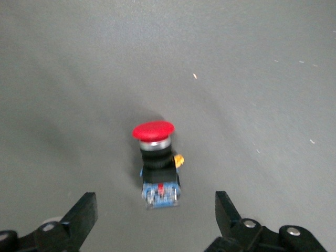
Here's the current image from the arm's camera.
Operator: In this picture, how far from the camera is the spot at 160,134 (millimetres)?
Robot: about 177 mm
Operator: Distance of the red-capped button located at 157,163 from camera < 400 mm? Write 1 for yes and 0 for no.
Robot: 1
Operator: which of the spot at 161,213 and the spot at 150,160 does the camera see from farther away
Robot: the spot at 161,213
